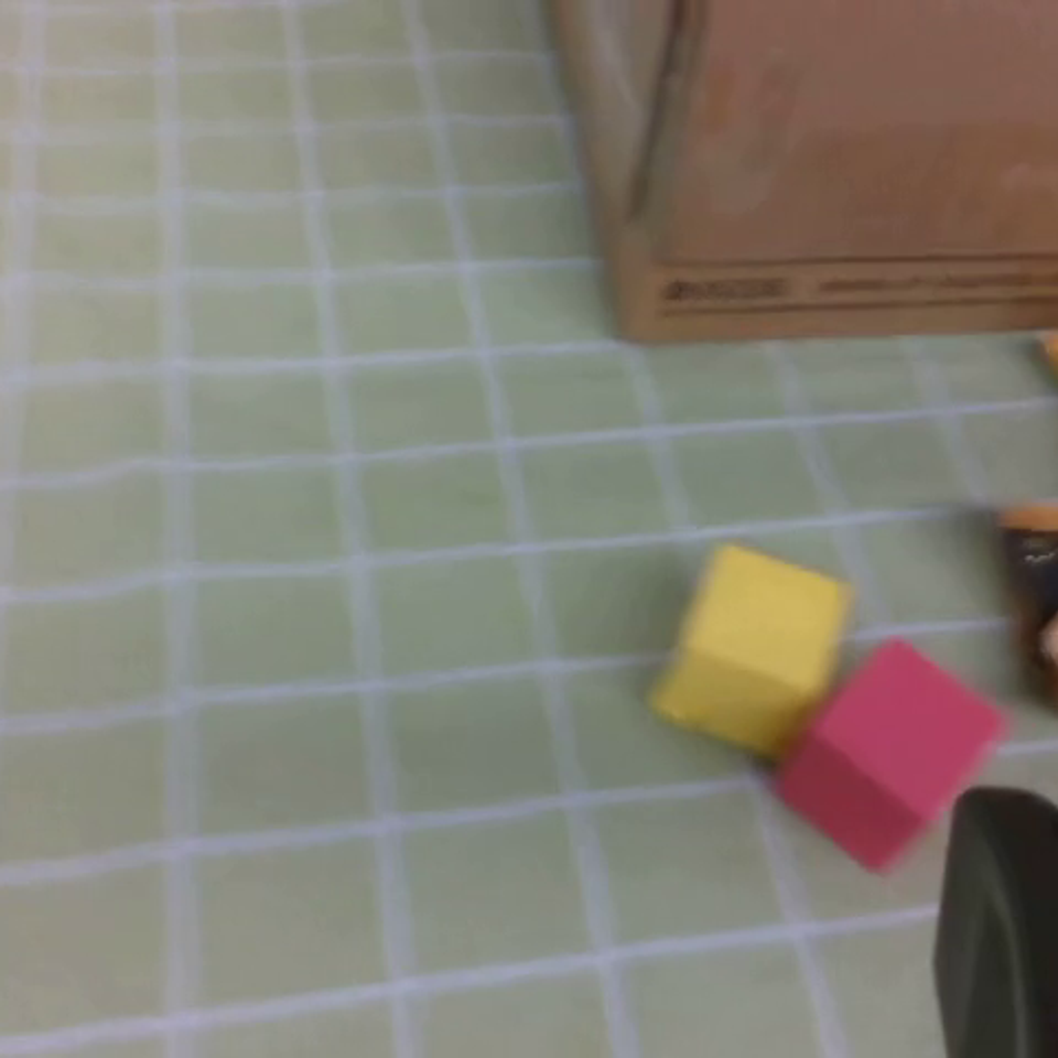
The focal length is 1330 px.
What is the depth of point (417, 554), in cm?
39.5
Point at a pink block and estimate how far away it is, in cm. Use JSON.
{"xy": [902, 737], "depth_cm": 33.1}
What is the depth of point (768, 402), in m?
0.448
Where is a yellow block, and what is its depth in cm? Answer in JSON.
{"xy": [746, 682], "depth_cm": 34.5}
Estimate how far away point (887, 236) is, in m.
0.425
